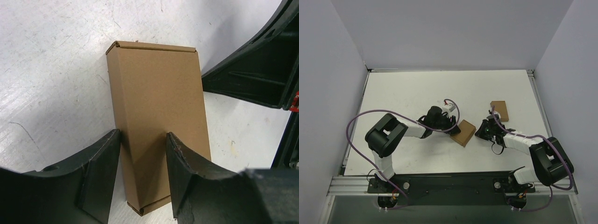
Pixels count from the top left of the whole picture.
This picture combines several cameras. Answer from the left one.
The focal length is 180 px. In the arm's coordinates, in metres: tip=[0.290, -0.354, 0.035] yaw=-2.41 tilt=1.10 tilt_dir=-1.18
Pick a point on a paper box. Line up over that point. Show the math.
Paper box: at (159, 116)
Spot straight below the gripper: (142, 135)
Gap right in the image ≈ 0.011 m
Gap up in the image ≈ 0.015 m
Image right, in the arm's axes = (cos(yaw), sin(yaw)) = (cos(-2.41), sin(-2.41)) = (-0.744, -0.668)
Image up, in the arm's axes = (-sin(yaw), cos(yaw)) = (0.668, -0.744)
Move = gap right × image right + gap up × image up = 0.011 × (-0.744, -0.668) + 0.015 × (0.668, -0.744) = (0.002, -0.019) m
Target = tip + move = (0.290, -0.354) + (0.002, -0.019) = (0.292, -0.373) m
Distance to move = √(0.002² + (-0.019)²) = 0.019 m
Already lined up (within 0.02 m)? 0.019 < 0.02, so yes
